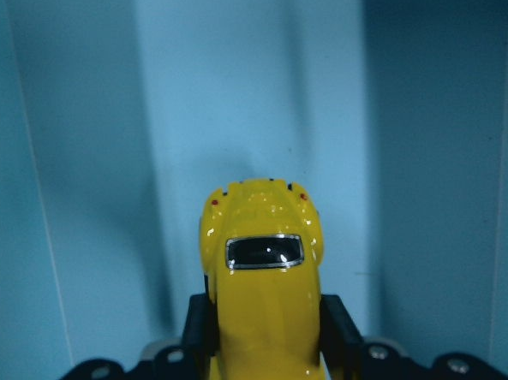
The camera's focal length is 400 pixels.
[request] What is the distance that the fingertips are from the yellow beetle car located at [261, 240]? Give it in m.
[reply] Approximately 0.044 m.
